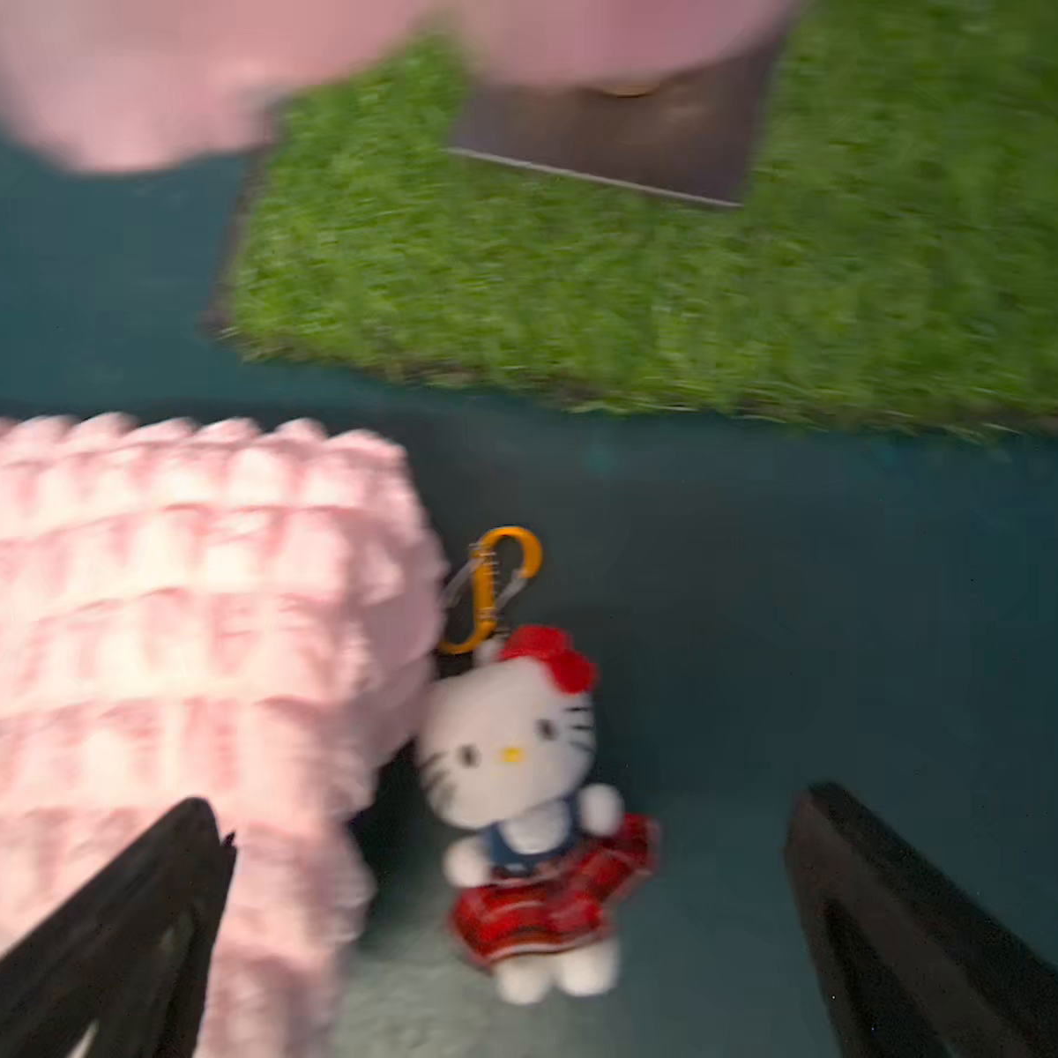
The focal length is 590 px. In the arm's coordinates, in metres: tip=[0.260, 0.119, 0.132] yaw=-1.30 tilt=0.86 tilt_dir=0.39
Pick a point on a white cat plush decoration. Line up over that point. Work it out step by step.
White cat plush decoration: pixel (513, 761)
Going straight down, the gripper lands at: (532, 809)
Gap right in the image ≈ -0.006 m
Gap up in the image ≈ 0.012 m
Image right, in the arm's axes = (cos(yaw), sin(yaw)) = (cos(-1.30), sin(-1.30)) = (0.267, -0.964)
Image up, in the arm's axes = (-sin(yaw), cos(yaw)) = (0.964, 0.267)
Move = gap right · image right + gap up · image up = -0.006 · (0.267, -0.964) + 0.012 · (0.964, 0.267) = (0.010, 0.009) m
New position = tip + move = (0.260, 0.119) + (0.010, 0.009) = (0.270, 0.128) m
Distance to move = √(0.010² + 0.009²) = 0.013 m
Lined up to begin with (within 0.02 m)? 0.013 < 0.02, so yes
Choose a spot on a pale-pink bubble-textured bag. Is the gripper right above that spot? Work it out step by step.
Pale-pink bubble-textured bag: pixel (9, 660)
Going straight down, the gripper lands at: (532, 809)
Gap right in the image ≈ -0.157 m
Gap up in the image ≈ 0.036 m
Image right, in the arm's axes = (cos(yaw), sin(yaw)) = (cos(-1.30), sin(-1.30)) = (0.267, -0.964)
Image up, in the arm's axes = (-sin(yaw), cos(yaw)) = (0.964, 0.267)
Move = gap right · image right + gap up · image up = -0.157 · (0.267, -0.964) + 0.036 · (0.964, 0.267) = (-0.007, 0.161) m
New position = tip + move = (0.260, 0.119) + (-0.007, 0.161) = (0.253, 0.280) m
Distance to move = √((-0.007)² + 0.161²) = 0.161 m
Lined up (within 0.02 m)? 0.161 ≥ 0.02, so no
